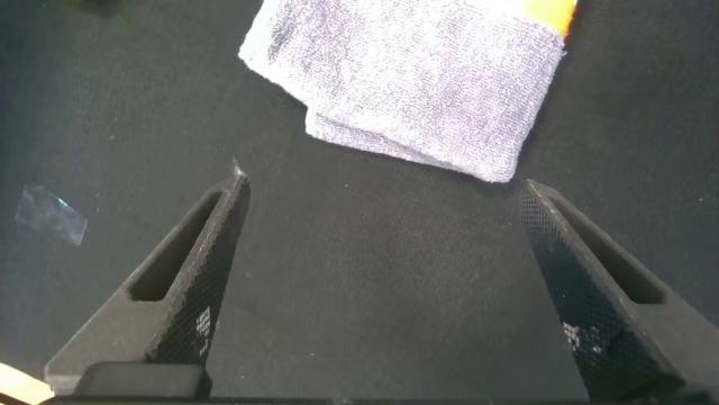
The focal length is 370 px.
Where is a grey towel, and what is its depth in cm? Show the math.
Location: (418, 77)
Endpoints: (249, 32), (540, 103)
Span in the image = √((540 - 249)² + (103 - 32)²) = 300 px
Actual span ≈ 16.9 cm
Depth = focal length · actual span / span in the image = 370 · 16.9 / 300 = 20.8 cm
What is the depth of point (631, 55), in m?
0.235
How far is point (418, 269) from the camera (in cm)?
26.6
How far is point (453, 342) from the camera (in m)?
0.269
